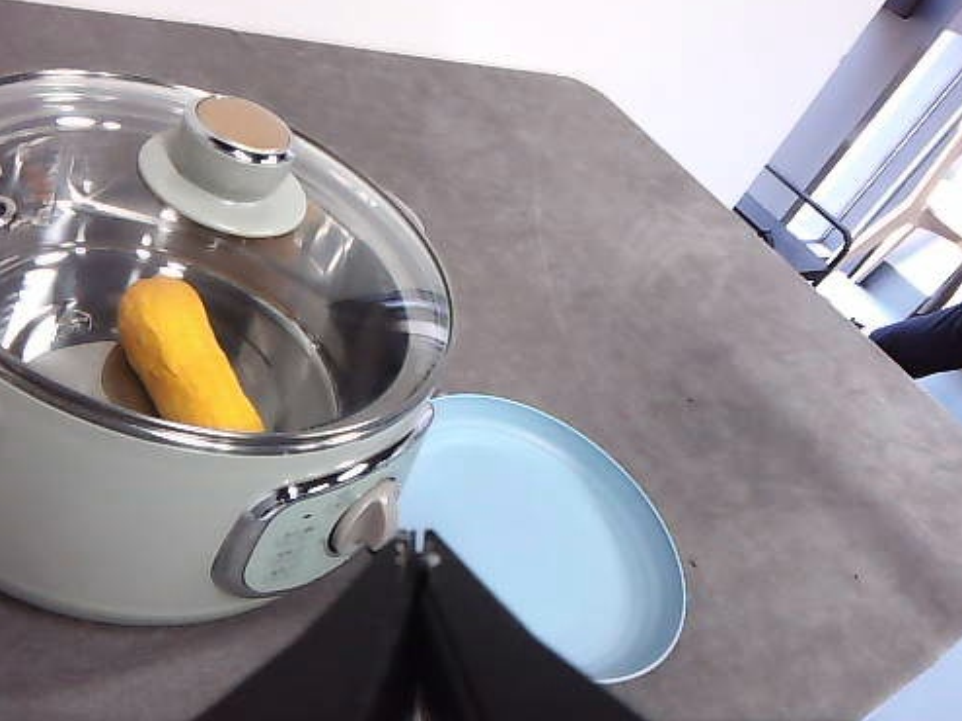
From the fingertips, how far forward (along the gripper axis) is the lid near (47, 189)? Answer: 10.7 inches
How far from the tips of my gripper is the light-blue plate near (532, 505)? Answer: 16.7 inches
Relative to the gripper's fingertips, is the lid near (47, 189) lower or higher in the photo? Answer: higher
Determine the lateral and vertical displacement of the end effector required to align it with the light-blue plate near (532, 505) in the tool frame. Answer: right 2.9 inches; down 7.6 inches
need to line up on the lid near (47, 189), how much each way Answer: left 6.2 inches; up 0.6 inches
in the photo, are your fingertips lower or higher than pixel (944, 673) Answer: higher
